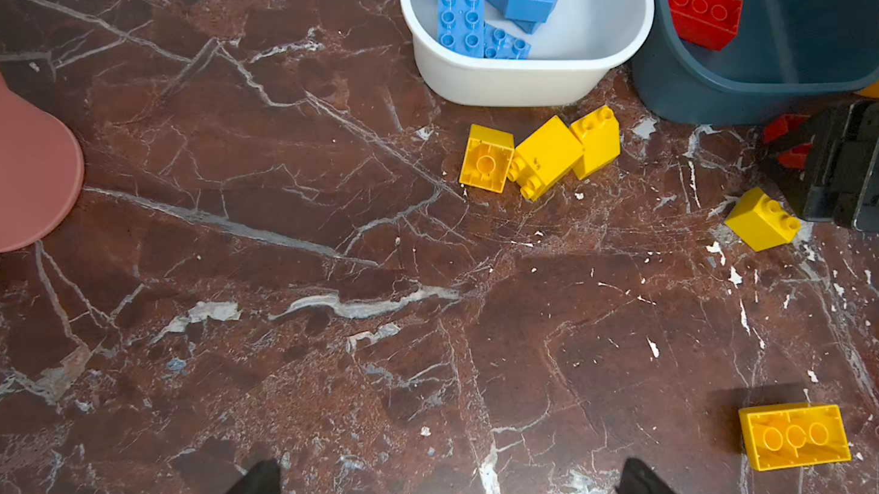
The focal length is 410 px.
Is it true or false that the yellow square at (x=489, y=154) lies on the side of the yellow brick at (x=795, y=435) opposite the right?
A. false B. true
B.

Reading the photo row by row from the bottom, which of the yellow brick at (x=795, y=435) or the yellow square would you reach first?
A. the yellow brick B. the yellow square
A.

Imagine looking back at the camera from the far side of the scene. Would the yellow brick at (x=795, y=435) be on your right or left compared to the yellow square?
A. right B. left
B.

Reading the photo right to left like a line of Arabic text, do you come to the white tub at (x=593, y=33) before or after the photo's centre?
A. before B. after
A.

